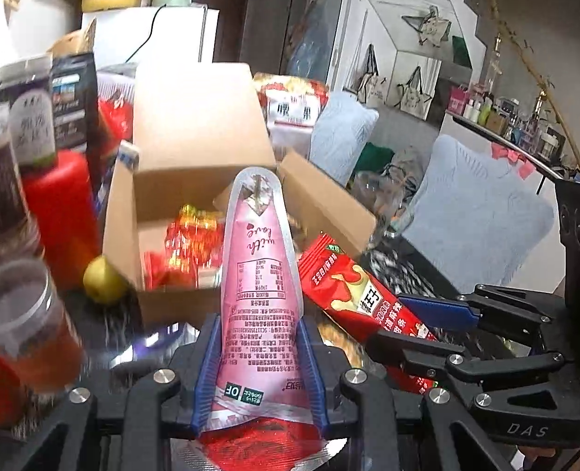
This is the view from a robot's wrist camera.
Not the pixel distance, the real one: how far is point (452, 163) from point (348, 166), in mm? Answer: approximately 330 mm
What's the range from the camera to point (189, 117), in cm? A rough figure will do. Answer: approximately 42 cm
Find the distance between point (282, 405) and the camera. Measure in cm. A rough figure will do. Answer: approximately 10 cm
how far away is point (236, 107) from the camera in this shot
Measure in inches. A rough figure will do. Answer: approximately 18 in
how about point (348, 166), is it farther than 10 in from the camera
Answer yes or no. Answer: yes
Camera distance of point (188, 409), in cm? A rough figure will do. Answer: approximately 6 cm
